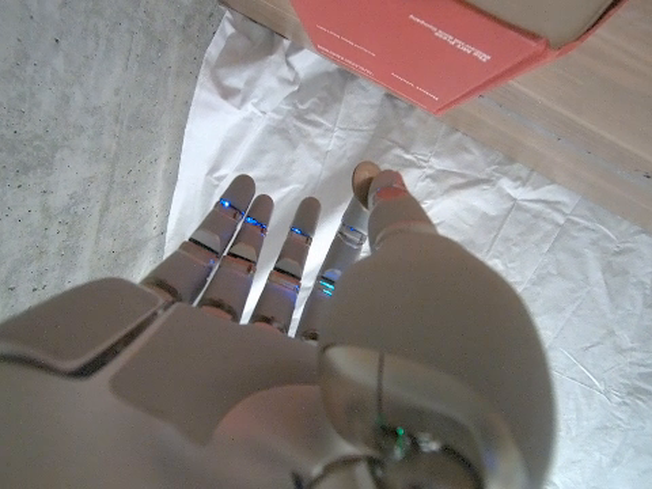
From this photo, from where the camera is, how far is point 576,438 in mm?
778

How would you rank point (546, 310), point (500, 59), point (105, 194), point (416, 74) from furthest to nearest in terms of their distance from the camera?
point (546, 310), point (105, 194), point (416, 74), point (500, 59)

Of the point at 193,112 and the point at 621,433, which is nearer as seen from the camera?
the point at 193,112

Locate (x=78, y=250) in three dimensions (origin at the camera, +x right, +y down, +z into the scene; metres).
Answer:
(-0.438, 0.010, 0.506)

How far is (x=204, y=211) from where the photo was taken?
69.6 cm

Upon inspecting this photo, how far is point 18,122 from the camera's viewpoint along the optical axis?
0.328m

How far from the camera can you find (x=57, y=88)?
35.7cm

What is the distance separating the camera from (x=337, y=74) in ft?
2.053

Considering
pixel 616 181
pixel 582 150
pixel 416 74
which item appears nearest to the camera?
pixel 416 74

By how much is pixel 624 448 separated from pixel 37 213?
1.286 m

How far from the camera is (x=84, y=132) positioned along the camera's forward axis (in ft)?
1.380

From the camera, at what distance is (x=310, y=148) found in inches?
26.02

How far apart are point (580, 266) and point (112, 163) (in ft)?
3.095

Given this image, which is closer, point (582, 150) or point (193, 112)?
point (582, 150)

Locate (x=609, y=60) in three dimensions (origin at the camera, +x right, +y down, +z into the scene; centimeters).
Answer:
(16.6, -10.0, 19.0)

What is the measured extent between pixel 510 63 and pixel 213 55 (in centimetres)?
54.4

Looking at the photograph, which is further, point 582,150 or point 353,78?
point 353,78

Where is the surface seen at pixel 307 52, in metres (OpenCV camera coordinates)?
(-0.039, -0.352, 0.605)

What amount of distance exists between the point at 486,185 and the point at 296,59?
1.479 ft

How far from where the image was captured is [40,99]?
1.119 feet

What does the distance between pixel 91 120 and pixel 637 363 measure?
3.818 ft

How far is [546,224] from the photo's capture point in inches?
25.86

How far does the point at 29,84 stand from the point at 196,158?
12.30 inches
